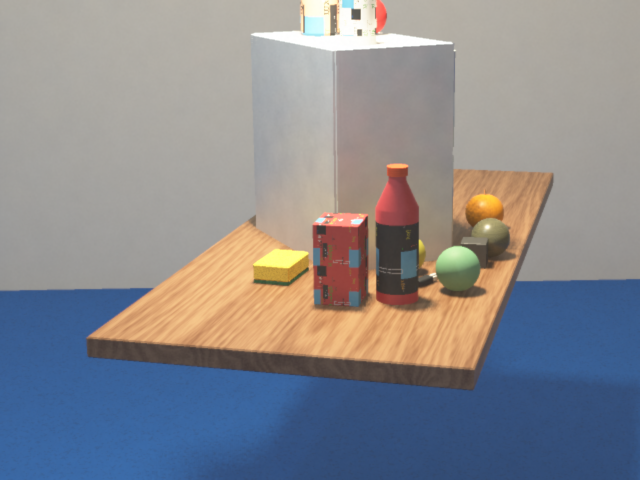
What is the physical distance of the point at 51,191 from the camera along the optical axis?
4.314 metres

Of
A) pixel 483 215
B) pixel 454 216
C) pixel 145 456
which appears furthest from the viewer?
pixel 145 456

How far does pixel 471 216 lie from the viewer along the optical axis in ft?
6.851

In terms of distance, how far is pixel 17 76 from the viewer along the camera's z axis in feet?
13.800

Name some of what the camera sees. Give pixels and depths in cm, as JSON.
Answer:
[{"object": "box", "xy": [340, 259], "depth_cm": 168.2}, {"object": "sponge", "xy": [281, 267], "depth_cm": 179.3}]

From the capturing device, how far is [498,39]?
13.771 ft

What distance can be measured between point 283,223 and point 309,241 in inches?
4.29

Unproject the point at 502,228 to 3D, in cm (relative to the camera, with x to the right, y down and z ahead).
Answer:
(29.6, -1.9, 191.2)

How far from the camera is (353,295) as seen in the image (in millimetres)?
1691

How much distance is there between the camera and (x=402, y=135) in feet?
6.062

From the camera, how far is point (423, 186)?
6.185 feet

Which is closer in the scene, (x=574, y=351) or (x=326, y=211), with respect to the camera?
(x=326, y=211)

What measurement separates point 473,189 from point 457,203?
135 millimetres

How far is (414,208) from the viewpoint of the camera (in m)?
1.676

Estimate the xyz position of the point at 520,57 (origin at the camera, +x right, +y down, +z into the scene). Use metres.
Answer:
(0.717, -0.653, 4.215)

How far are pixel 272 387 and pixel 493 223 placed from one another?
5.381 ft

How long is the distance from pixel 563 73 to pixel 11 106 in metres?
1.986

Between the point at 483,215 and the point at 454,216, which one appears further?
the point at 454,216
